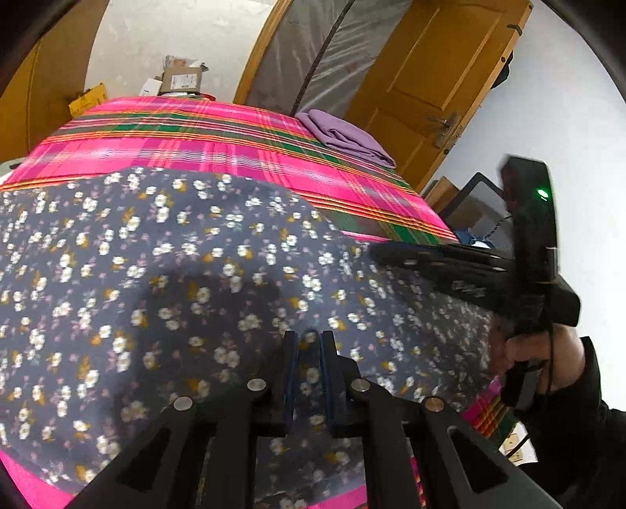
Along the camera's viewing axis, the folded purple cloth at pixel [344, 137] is 0.481 meters out.
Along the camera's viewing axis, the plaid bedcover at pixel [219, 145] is 0.275 meters out.
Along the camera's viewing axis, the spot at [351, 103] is 1.461 meters out.
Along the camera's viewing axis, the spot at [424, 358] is 0.165 meters out.
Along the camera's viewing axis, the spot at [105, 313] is 0.091 meters out.
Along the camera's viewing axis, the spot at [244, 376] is 0.108 meters out.
